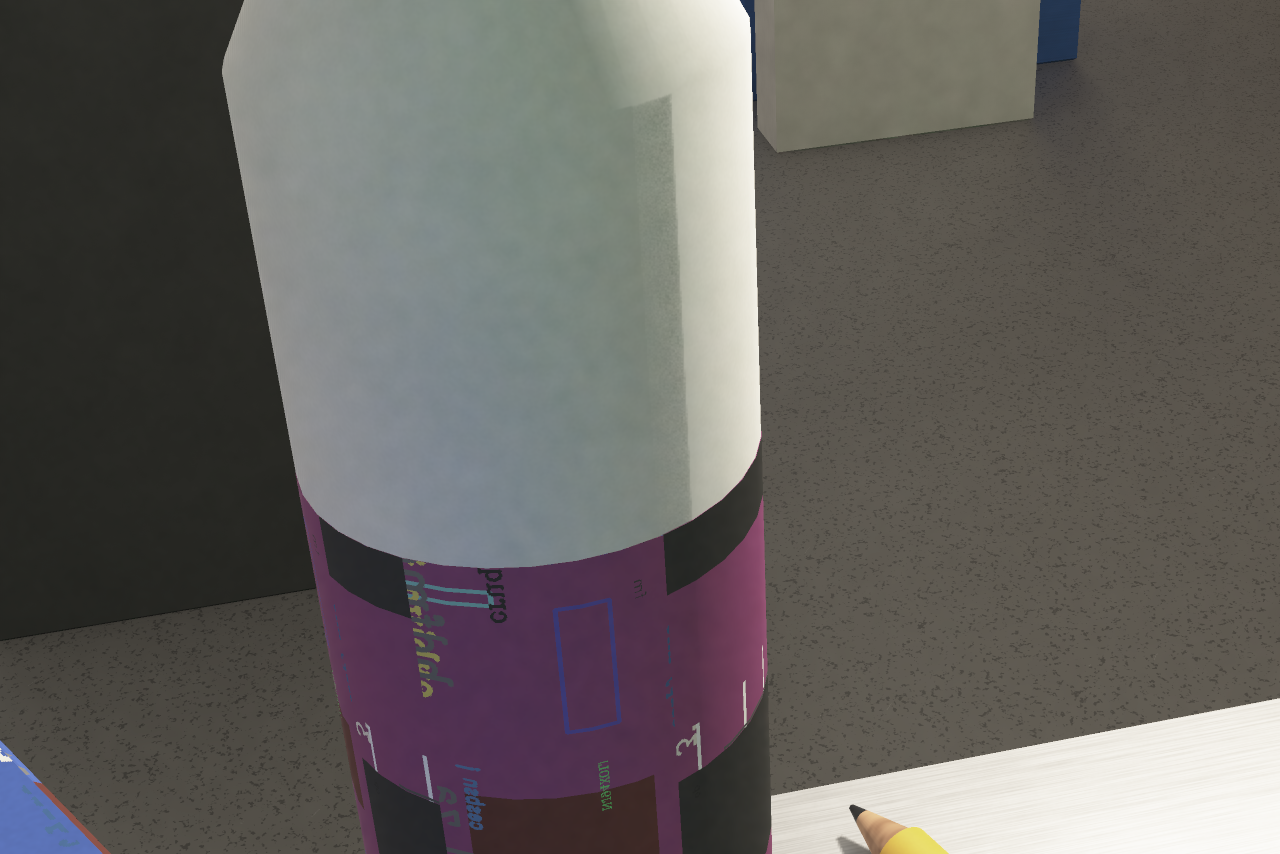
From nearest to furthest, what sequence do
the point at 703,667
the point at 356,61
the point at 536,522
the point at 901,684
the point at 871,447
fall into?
the point at 356,61, the point at 536,522, the point at 703,667, the point at 901,684, the point at 871,447

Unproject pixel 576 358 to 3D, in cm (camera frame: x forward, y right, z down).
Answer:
(27.7, -1.0, -1.1)

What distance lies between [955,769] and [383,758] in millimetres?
196

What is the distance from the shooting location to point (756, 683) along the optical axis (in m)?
0.344

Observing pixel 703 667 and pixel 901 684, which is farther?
pixel 901 684

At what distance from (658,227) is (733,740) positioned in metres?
0.113

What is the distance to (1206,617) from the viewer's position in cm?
156.1

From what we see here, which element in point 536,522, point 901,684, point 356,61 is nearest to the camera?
point 356,61

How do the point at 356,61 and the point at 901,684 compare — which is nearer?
the point at 356,61

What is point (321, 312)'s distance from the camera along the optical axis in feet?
0.924

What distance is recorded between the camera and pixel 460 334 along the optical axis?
27.3cm

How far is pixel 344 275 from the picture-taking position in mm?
274

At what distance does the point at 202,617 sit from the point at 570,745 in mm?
1397

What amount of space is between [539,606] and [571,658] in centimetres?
1.3

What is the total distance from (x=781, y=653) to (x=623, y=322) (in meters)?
1.299

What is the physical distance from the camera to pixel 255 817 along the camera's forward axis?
4.620 ft

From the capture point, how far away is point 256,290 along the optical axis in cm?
151.3

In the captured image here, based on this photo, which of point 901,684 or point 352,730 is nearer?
point 352,730

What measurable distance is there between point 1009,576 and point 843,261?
27.67 inches

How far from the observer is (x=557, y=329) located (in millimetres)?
274

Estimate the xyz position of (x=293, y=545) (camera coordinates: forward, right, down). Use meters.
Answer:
(1.645, -0.325, 0.111)

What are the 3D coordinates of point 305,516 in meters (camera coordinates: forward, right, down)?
(0.323, -0.062, 0.016)

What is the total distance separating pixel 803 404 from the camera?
75.90 inches
